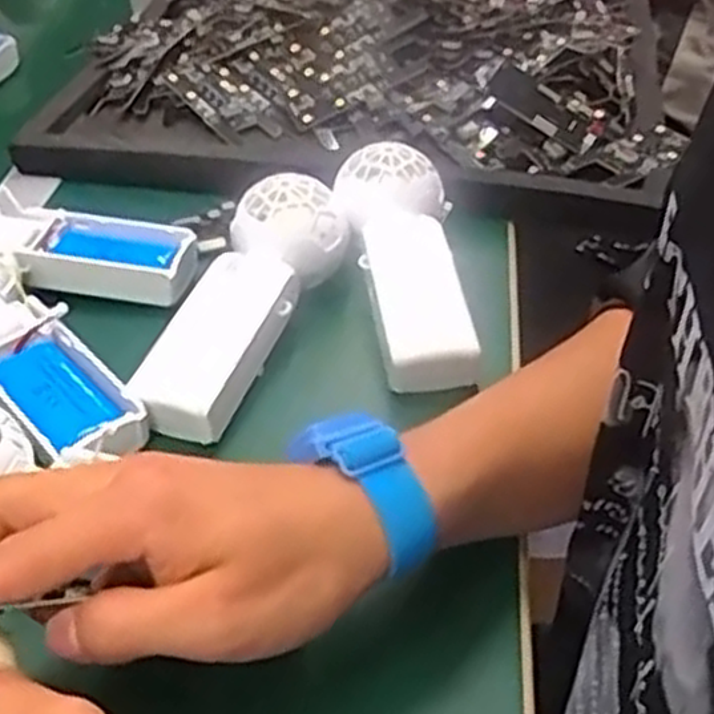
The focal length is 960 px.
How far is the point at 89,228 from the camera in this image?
545 mm

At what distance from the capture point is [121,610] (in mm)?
294

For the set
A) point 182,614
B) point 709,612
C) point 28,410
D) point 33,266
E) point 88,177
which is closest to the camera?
point 709,612

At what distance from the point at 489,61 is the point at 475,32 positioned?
28 millimetres

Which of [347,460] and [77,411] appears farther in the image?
[77,411]

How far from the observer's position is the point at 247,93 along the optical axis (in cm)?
68.3

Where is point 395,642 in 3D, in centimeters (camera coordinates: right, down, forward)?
(1.5, 10.7, 36.5)

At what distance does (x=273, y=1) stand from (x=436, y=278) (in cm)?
34.8

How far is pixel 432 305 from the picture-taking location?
48.2 cm

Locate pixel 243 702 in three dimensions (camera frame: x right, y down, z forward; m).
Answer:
(-0.041, 0.125, 0.355)

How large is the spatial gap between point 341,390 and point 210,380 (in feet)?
0.296

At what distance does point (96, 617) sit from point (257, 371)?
193 mm

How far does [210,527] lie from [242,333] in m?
0.181

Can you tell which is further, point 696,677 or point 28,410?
point 28,410

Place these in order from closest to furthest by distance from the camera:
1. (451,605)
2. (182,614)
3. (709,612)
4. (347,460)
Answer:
(709,612) < (182,614) < (347,460) < (451,605)

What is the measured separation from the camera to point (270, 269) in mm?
498

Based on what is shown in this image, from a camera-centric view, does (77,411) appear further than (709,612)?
Yes

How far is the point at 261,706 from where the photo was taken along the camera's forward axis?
0.352 m

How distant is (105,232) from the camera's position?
0.544 meters

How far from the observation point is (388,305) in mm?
486

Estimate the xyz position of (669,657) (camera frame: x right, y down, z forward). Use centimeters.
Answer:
(7.7, 7.4, 23.9)

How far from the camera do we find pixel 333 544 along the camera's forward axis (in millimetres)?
311

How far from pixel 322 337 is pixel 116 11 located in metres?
0.679
